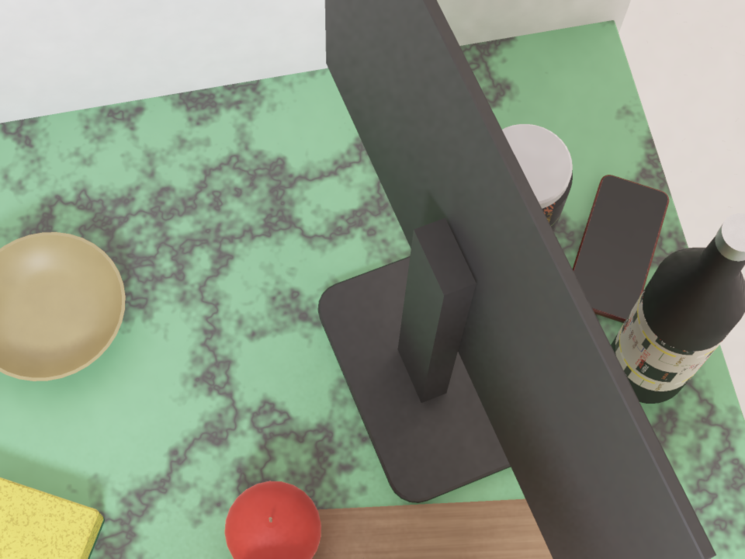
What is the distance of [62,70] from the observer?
1197mm

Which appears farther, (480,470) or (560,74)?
(560,74)

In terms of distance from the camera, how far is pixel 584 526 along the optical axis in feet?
2.839

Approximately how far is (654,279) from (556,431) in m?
0.217

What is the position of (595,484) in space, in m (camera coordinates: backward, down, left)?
(-0.804, 0.129, -0.141)

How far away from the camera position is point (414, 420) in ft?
3.762

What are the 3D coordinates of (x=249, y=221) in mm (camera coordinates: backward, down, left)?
(-1226, -56, 118)

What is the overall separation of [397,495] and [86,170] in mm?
438

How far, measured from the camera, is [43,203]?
122.8 centimetres

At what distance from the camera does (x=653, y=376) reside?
1.102 metres

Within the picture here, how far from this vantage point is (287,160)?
1.252 meters

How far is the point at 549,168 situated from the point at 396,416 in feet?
0.851

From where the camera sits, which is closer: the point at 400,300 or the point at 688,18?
the point at 400,300

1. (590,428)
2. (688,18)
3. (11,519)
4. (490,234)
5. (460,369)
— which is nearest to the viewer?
(590,428)

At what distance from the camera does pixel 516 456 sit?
3.238 feet

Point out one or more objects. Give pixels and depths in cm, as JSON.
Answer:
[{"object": "monitor", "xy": [483, 312], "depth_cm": 92.2}, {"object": "phone", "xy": [619, 244], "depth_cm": 121.8}]

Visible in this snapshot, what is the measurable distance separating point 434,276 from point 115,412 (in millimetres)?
388

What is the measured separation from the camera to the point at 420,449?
1137 mm
